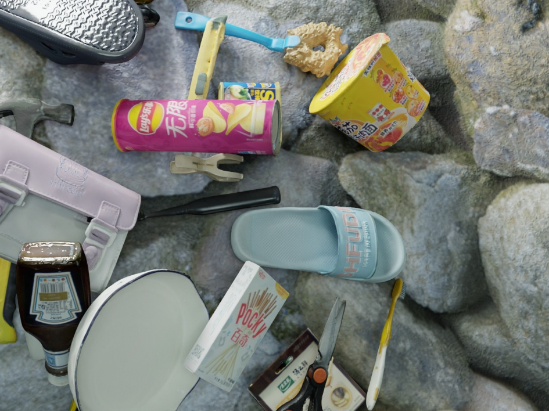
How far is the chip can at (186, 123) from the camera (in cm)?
68.5
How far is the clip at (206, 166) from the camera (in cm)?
73.5
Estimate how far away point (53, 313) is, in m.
0.599
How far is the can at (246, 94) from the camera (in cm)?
74.5
